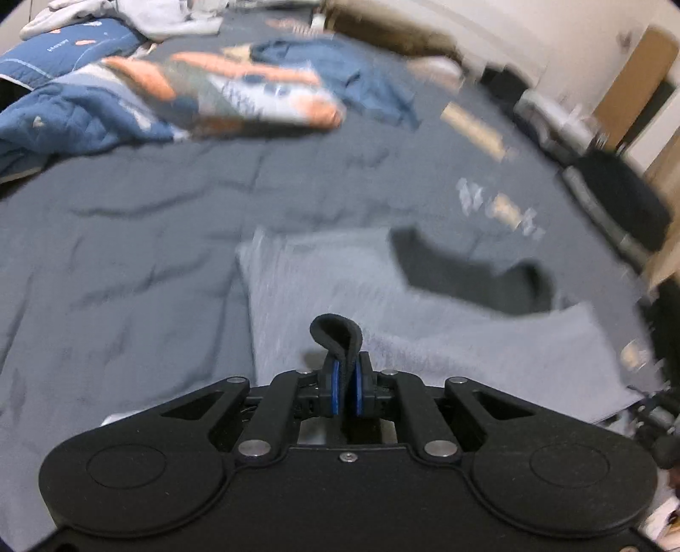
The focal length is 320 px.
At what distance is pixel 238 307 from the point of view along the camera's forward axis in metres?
0.207

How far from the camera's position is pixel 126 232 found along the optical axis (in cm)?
20.2

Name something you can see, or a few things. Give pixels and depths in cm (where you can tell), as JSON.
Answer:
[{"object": "blue quilt", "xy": [64, 43]}, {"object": "grey garment", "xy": [340, 289], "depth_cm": 23.6}, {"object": "bed", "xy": [128, 263], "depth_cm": 18.9}, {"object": "dark bedspread", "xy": [502, 208], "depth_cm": 47.0}, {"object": "patterned quilt", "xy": [179, 102], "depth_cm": 25.8}]

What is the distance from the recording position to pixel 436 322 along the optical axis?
249mm

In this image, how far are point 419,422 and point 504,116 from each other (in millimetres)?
1372

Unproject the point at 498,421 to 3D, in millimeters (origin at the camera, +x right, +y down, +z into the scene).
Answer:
(37, 35, 67)

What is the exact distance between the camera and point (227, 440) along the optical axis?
0.070 m

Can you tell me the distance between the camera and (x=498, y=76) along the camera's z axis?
4.096 ft

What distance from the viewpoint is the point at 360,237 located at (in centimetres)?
28.2

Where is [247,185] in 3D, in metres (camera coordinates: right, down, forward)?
(-0.095, -0.089, 0.281)

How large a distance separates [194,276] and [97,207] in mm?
119

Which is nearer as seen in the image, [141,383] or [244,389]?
[244,389]

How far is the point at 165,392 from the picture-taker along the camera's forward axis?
0.155m

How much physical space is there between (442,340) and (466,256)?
141 millimetres

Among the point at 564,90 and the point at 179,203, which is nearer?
the point at 179,203

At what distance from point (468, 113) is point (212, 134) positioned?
810mm

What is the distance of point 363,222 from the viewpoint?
30.7cm

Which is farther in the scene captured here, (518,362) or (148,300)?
(518,362)
